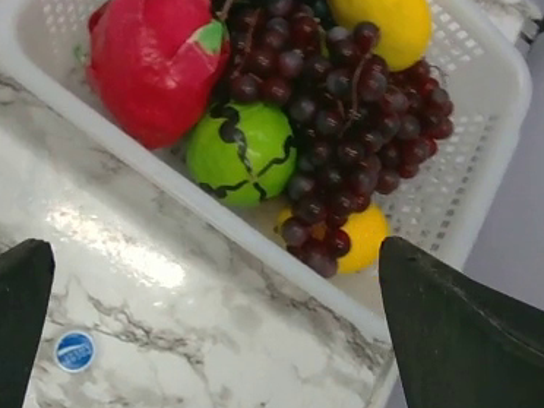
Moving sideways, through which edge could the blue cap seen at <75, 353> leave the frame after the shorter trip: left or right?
Left
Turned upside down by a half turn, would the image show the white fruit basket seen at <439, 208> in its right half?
No
